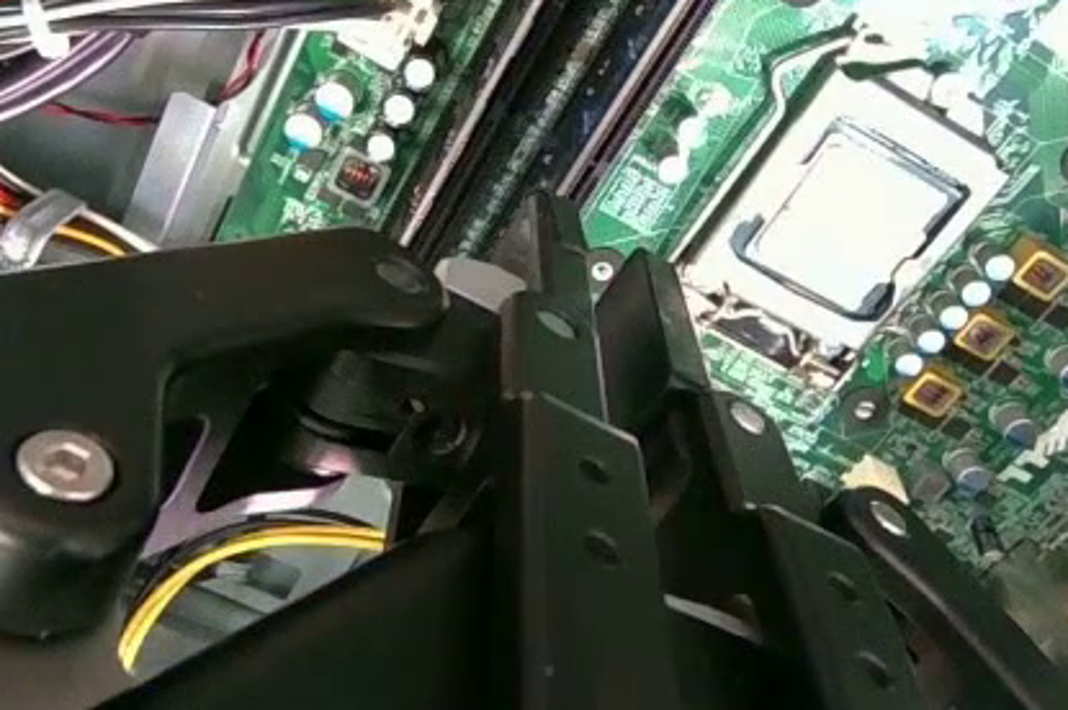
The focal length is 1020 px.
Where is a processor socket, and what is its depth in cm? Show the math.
Pixel: (860, 186)
Edges: (774, 318), (918, 102)
Size in the image = sqrt((918 - 774)^2 + (318 - 102)^2) = 260 px
Physical size: about 5.5 cm
Distance = focal length * physical size / size in the image = 1020 * 5.5 / 260 = 21.6 cm
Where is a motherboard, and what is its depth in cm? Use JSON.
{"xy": [871, 27], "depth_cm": 20.1}
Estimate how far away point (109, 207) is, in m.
0.246
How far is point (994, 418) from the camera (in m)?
0.248
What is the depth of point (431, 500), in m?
0.115
